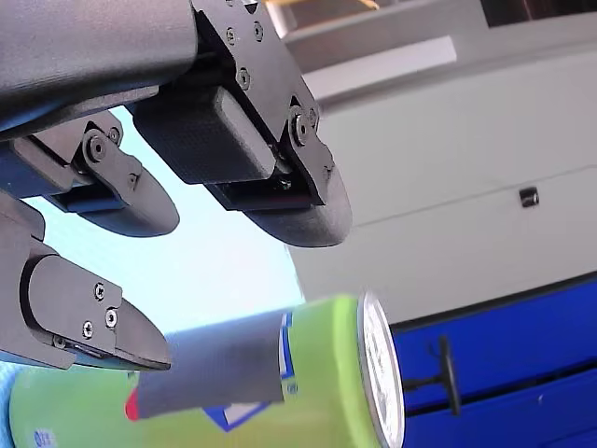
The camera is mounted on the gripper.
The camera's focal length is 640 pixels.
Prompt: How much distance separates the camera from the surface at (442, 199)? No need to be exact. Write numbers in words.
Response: two hundred thirty-seven centimetres

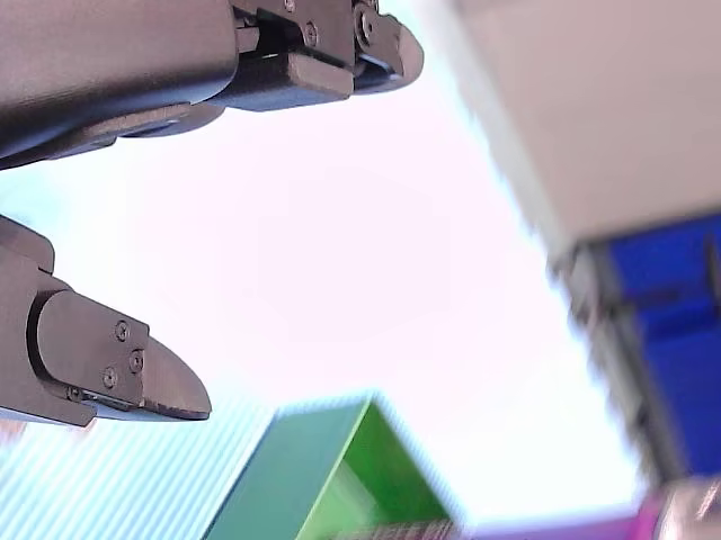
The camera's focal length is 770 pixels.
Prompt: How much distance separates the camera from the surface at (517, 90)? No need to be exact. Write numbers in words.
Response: two hundred thirty-four centimetres

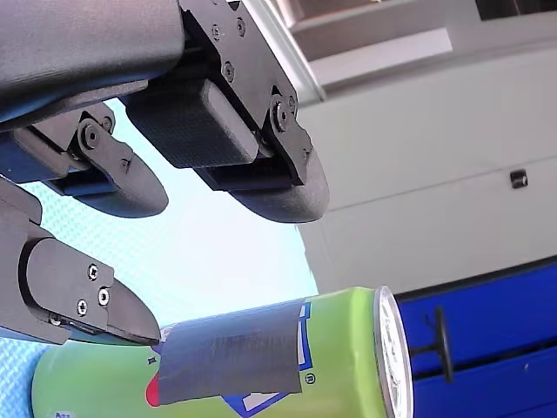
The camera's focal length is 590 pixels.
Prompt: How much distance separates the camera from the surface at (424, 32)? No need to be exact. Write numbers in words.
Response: two hundred twenty-five centimetres

